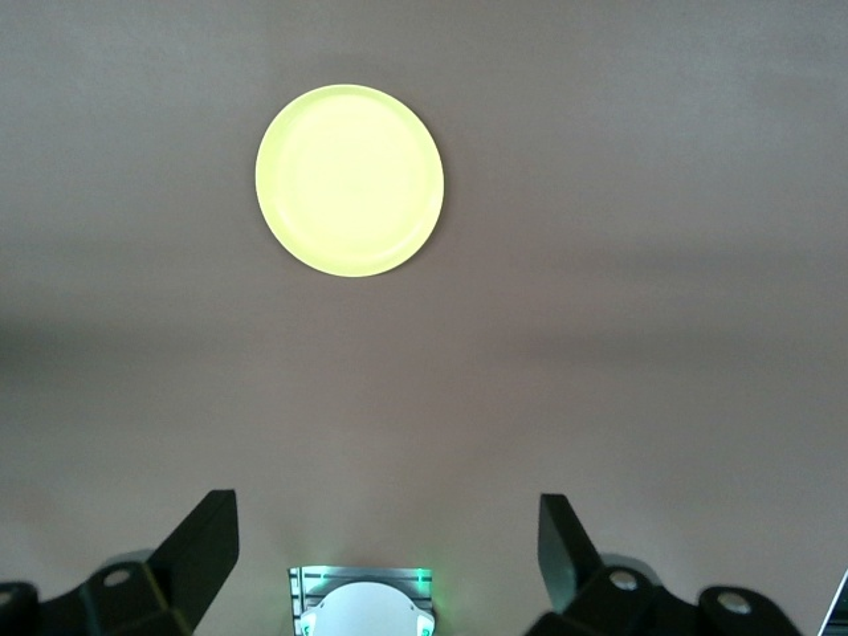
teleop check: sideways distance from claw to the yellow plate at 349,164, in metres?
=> Approximately 0.064 m left.
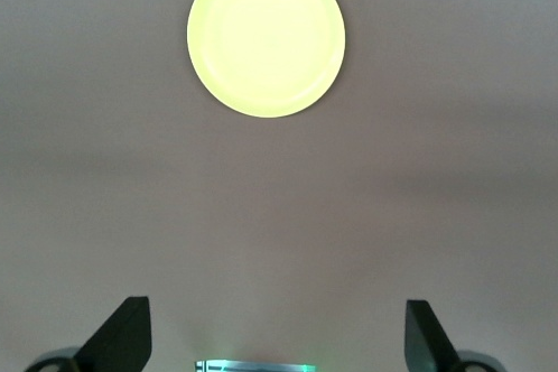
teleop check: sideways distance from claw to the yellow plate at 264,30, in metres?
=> Approximately 0.041 m left.
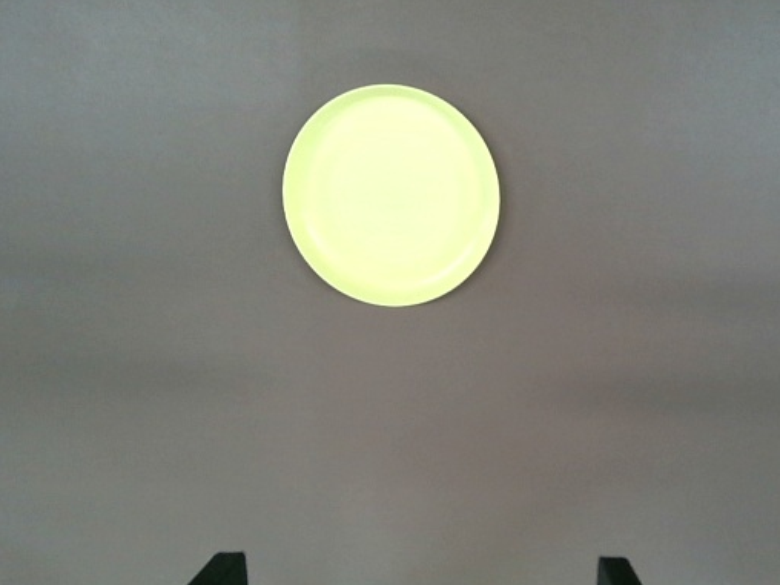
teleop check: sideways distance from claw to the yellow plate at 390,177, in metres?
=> Approximately 0.052 m left.
